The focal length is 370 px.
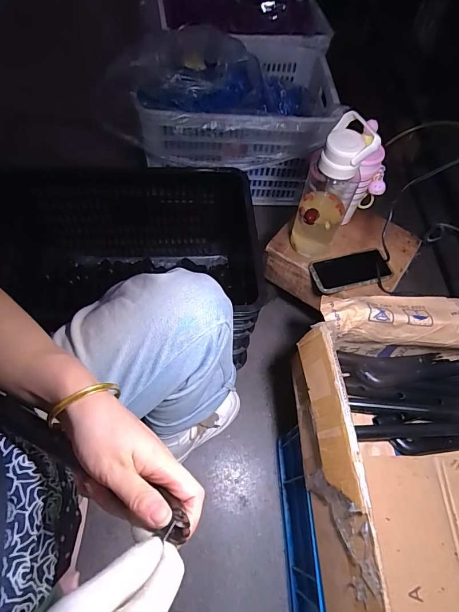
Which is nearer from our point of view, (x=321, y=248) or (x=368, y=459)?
(x=368, y=459)

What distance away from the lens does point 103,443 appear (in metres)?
0.284

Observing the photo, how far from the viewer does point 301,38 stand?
3.493 feet

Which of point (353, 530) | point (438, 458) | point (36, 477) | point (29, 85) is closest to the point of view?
point (36, 477)

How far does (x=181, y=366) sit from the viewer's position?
477mm

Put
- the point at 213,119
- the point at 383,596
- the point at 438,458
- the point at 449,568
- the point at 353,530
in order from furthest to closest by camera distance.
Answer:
the point at 213,119 > the point at 438,458 > the point at 449,568 > the point at 353,530 > the point at 383,596

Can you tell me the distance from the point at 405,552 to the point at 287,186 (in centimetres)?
92.3

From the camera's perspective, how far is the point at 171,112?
86.3 cm

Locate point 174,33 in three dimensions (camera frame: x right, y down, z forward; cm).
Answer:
(-12.0, -59.5, 80.4)

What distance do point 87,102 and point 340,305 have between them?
2.851ft

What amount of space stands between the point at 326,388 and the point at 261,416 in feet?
1.150

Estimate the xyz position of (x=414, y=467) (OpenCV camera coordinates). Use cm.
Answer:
(29.2, 25.6, 58.4)

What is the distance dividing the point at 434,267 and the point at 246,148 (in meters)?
0.620

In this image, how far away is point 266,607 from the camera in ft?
2.245

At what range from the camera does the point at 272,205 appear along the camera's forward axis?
1162mm

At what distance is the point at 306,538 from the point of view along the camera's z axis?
70.8 centimetres

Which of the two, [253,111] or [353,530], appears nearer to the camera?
[353,530]

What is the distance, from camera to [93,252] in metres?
0.976

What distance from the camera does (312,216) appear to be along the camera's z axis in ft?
2.268

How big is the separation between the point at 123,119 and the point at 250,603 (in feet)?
3.711

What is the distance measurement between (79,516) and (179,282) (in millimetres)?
307

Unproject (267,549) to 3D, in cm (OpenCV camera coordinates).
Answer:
(7.5, 47.9, 72.5)

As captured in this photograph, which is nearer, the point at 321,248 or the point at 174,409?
the point at 174,409
